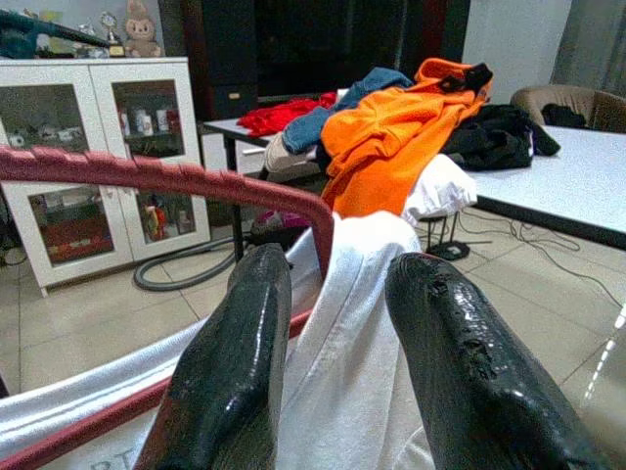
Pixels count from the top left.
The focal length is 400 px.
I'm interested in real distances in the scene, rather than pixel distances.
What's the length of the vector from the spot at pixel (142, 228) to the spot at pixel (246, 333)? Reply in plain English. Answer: The straight-line distance between the spot at pixel (142, 228) and the spot at pixel (246, 333) is 171.3 cm.
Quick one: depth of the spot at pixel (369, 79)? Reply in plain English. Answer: The photo places the spot at pixel (369, 79) at a depth of 85.7 cm.
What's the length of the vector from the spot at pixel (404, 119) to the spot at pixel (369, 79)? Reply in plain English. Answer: The distance separating the spot at pixel (404, 119) and the spot at pixel (369, 79) is roughly 24.3 cm.
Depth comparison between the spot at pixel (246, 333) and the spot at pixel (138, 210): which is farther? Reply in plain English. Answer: Between the spot at pixel (246, 333) and the spot at pixel (138, 210), the more distant from the lens is the spot at pixel (138, 210).
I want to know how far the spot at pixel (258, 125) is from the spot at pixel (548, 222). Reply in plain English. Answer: The straight-line distance between the spot at pixel (258, 125) and the spot at pixel (548, 222) is 67.9 cm.
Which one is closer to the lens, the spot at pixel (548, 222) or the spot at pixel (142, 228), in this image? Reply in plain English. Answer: In the depth comparison of the spot at pixel (548, 222) and the spot at pixel (142, 228), the closer one is the spot at pixel (548, 222).
